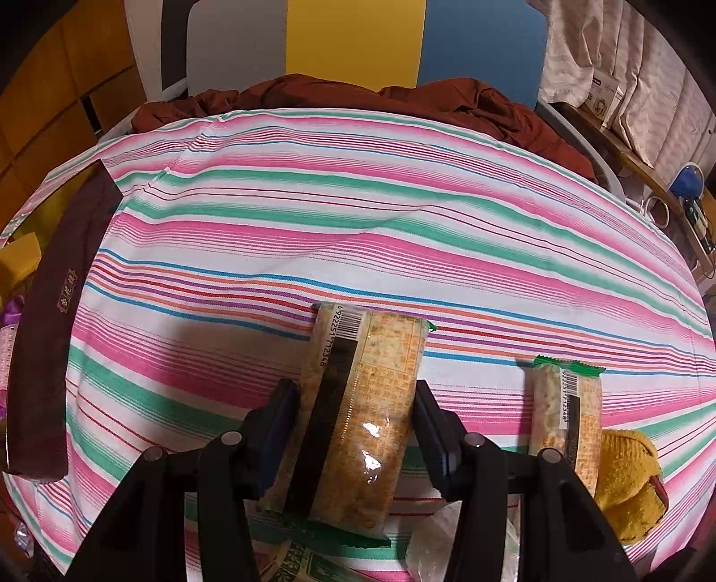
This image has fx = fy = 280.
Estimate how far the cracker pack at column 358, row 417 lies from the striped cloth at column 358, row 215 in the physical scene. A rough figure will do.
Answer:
13 centimetres.
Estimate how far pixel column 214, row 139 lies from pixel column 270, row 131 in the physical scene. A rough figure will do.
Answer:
7 centimetres.
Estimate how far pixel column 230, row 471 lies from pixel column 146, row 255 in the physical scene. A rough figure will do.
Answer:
17 centimetres.
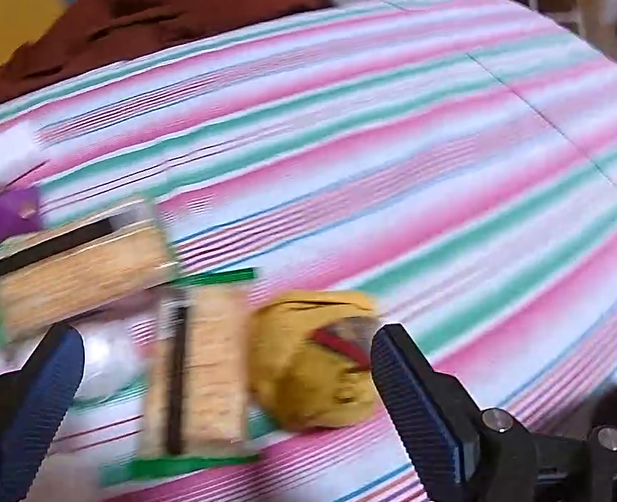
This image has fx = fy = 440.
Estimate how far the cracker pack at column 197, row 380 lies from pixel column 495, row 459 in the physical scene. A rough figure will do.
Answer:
15 centimetres.
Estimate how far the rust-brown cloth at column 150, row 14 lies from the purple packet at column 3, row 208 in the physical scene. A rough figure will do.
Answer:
42 centimetres.
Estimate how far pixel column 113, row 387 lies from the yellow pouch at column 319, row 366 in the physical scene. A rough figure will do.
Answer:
10 centimetres.
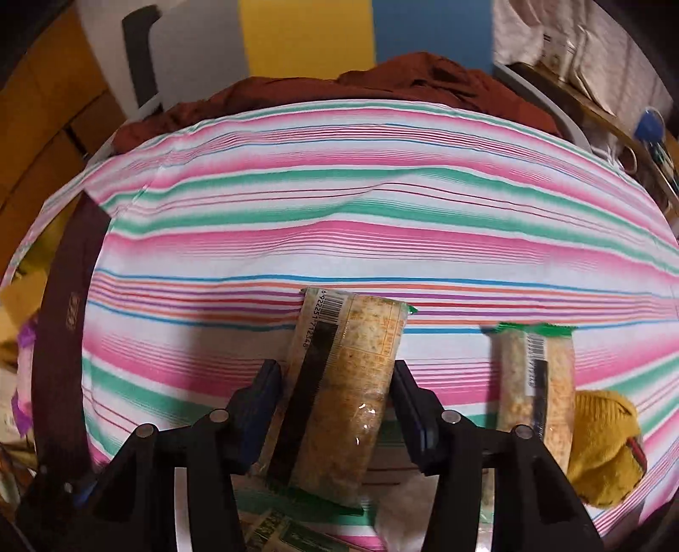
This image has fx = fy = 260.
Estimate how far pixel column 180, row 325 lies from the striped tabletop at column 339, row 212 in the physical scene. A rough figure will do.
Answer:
13 centimetres.
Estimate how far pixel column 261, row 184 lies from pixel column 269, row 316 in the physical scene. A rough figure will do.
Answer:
11 centimetres.
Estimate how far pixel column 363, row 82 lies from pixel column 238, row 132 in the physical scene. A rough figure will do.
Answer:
24 centimetres.
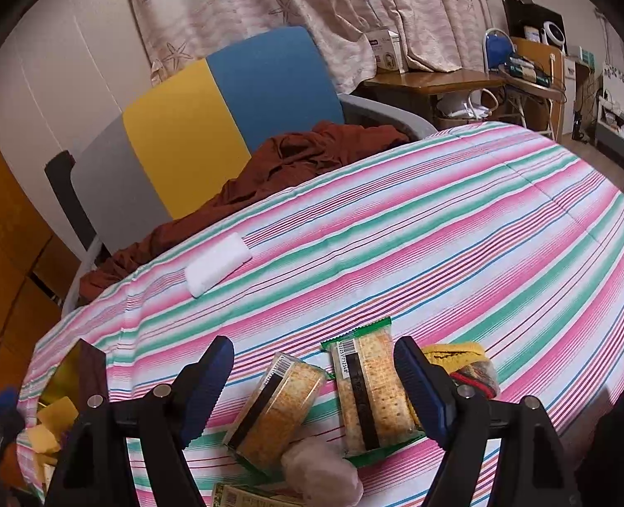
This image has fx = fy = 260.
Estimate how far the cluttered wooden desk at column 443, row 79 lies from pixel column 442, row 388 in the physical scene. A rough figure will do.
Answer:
103 centimetres.
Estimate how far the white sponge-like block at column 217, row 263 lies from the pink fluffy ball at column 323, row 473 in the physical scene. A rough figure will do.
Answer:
27 centimetres.
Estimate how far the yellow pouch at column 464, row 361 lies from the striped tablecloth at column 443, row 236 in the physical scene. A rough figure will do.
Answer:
16 centimetres.
